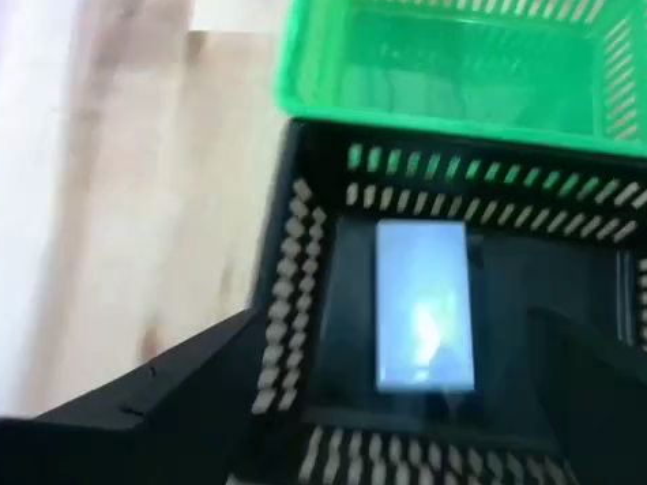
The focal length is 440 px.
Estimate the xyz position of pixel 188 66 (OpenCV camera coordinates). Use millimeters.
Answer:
(-65, -85, 218)

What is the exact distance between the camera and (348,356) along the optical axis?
17.2 centimetres

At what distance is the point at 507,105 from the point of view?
20.4cm

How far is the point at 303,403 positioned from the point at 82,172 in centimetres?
14.1

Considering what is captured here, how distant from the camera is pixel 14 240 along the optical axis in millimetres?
196

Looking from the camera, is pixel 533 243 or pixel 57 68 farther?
pixel 57 68

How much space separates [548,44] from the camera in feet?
0.696

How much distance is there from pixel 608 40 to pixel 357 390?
0.200 m

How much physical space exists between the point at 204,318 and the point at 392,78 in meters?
0.140

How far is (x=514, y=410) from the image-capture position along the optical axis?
0.163 meters

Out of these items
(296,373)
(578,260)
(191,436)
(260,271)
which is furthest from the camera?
(578,260)

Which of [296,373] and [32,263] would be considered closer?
[296,373]

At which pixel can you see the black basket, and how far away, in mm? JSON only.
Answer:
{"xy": [281, 292], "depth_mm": 141}

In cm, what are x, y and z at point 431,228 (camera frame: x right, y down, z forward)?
(4.2, -0.6, 17.0)

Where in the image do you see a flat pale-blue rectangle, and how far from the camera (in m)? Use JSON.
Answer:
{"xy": [424, 324], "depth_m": 0.159}

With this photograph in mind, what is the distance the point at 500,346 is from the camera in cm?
17.0

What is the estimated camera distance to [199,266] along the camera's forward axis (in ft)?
0.619

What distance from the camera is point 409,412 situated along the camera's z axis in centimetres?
16.4

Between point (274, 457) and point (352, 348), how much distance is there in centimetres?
5.7
